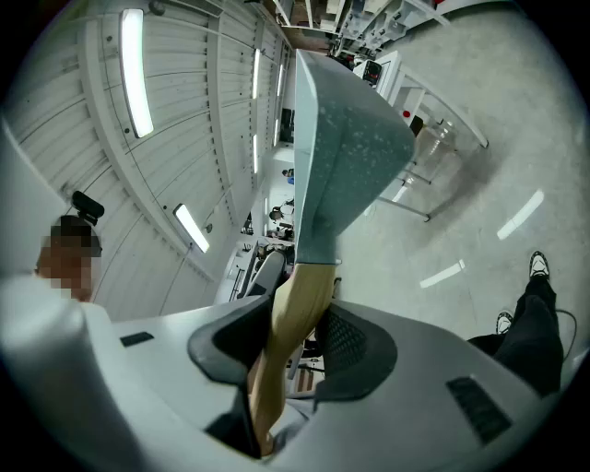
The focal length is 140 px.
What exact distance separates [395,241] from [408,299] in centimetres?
56.3

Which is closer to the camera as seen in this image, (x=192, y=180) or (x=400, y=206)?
(x=400, y=206)

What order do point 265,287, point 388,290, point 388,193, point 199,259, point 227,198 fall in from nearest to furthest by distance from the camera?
point 265,287 < point 388,290 < point 388,193 < point 199,259 < point 227,198

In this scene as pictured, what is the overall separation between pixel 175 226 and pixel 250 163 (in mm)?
3711

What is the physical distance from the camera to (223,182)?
3.172 metres

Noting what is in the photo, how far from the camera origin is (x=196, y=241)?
212.4 cm

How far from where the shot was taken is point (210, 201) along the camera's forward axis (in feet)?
9.552

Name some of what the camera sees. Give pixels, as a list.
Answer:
- handle (293, 317)
- pan (346, 157)

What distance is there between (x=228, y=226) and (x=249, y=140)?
292.7cm

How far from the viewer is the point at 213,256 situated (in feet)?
11.475

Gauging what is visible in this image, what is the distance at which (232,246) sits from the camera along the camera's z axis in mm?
4086

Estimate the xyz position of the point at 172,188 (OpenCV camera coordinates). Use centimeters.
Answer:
(-192.5, -69.6, 172.6)

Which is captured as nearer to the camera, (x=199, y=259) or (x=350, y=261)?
(x=350, y=261)

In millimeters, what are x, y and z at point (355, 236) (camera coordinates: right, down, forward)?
(937, 60, 2067)

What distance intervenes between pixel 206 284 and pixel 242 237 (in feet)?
5.868

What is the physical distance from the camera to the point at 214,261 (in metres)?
3.595

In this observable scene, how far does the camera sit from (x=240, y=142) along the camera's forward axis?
347.6 cm

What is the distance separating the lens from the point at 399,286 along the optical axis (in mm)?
1016
